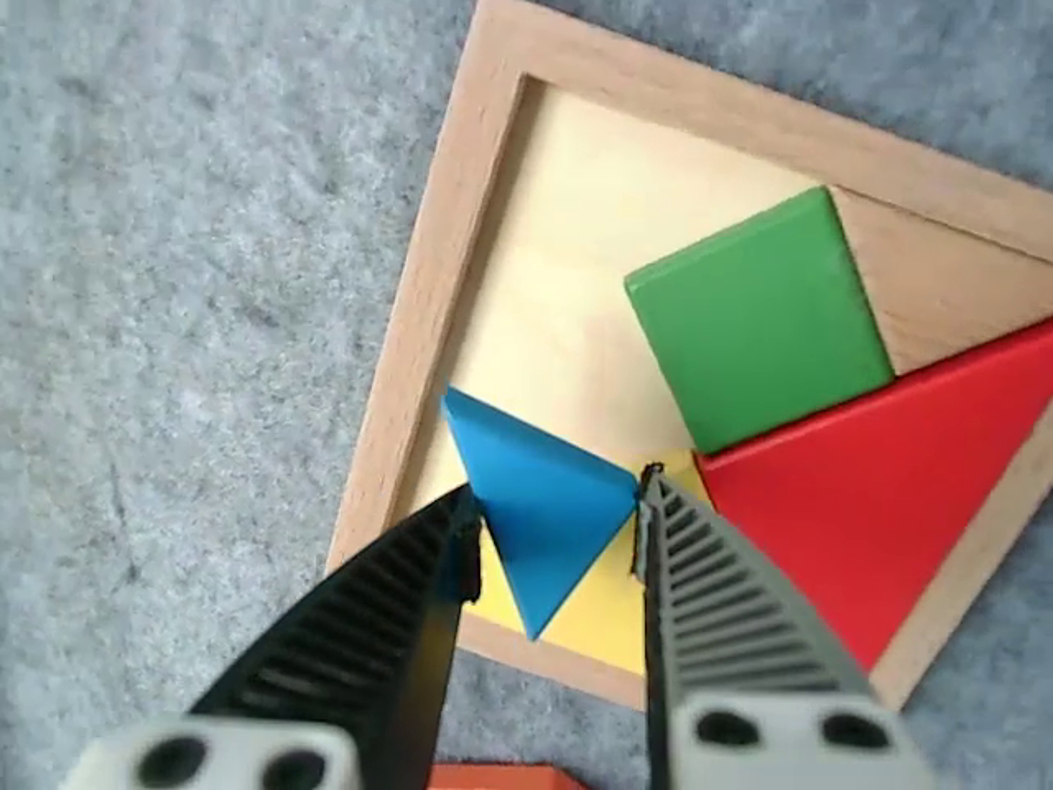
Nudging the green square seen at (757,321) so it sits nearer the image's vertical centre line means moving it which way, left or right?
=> Left.
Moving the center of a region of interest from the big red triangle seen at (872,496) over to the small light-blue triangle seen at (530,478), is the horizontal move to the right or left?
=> Left.
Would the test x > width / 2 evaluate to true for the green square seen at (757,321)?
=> Yes.
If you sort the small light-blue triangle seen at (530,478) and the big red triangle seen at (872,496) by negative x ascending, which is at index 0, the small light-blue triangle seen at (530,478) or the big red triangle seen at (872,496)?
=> The big red triangle.
